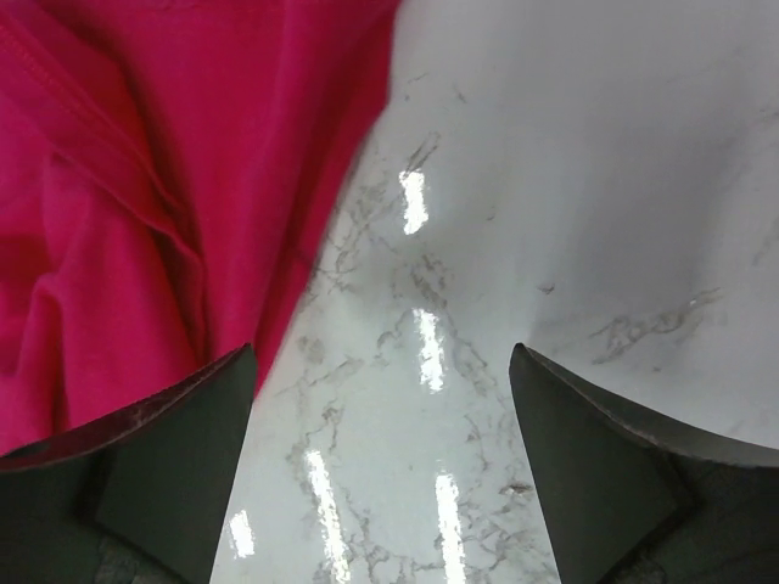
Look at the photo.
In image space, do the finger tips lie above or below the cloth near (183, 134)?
Below.
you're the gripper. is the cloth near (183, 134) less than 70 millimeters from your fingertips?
No.
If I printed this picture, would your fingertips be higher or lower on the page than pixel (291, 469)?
Higher.
